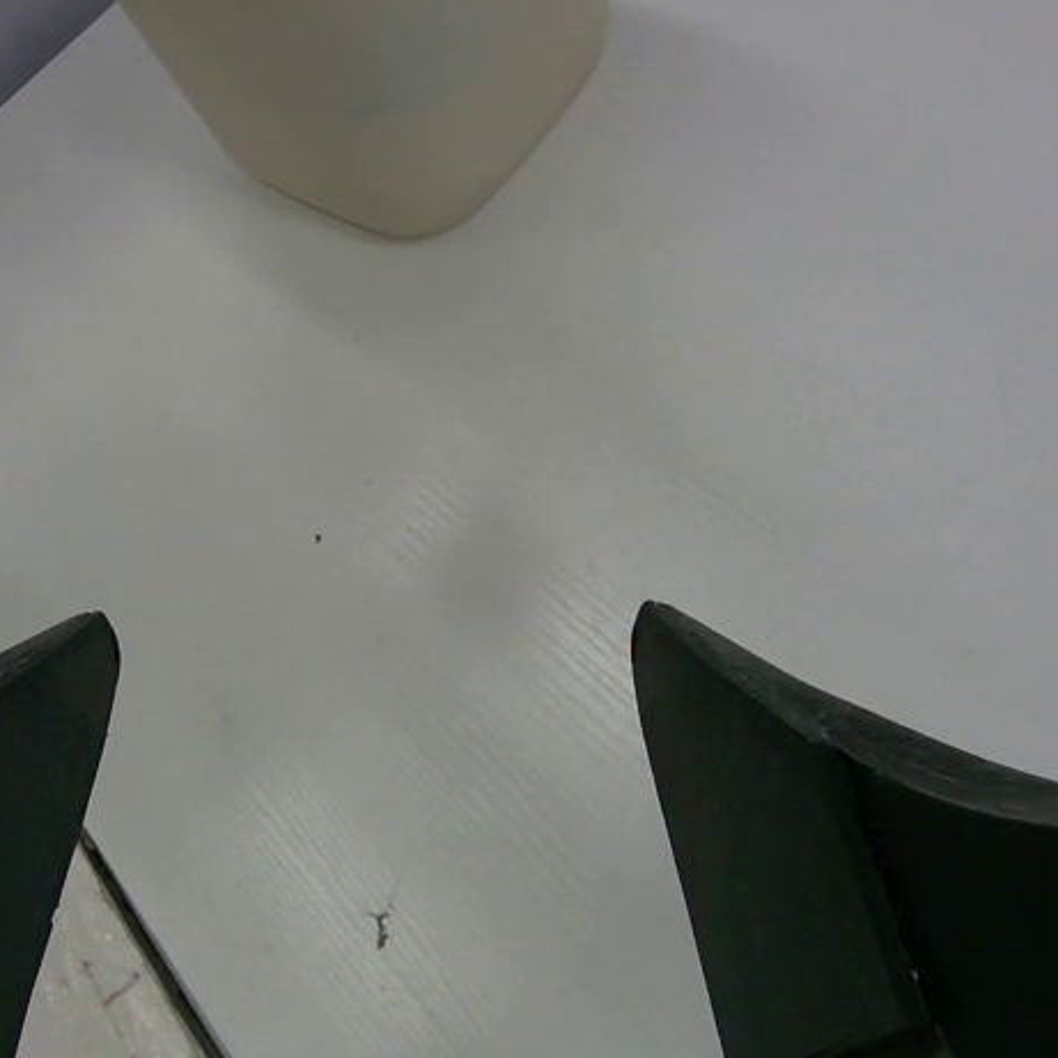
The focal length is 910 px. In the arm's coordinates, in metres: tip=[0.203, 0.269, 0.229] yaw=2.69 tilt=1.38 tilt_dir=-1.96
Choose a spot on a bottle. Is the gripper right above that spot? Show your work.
Bottle: at (382, 88)
Spot straight below the gripper: (563, 831)
Error right in the image ~ -0.029 m
Error up in the image ~ 0.265 m
Image right, in the arm's axes = (cos(yaw), sin(yaw)) = (cos(2.69), sin(2.69)) = (-0.900, 0.436)
Image up, in the arm's axes = (-sin(yaw), cos(yaw)) = (-0.436, -0.900)
Move = error right * image right + error up * image up = -0.029 * (-0.900, 0.436) + 0.265 * (-0.436, -0.900) = (-0.089, -0.251) m
New position = tip + move = (0.203, 0.269) + (-0.089, -0.251) = (0.114, 0.018) m
Distance to move = sqrt((-0.089)**2 + (-0.251)**2) = 0.266 m
Lined up (within 0.02 m)? 0.266 >= 0.02, so no
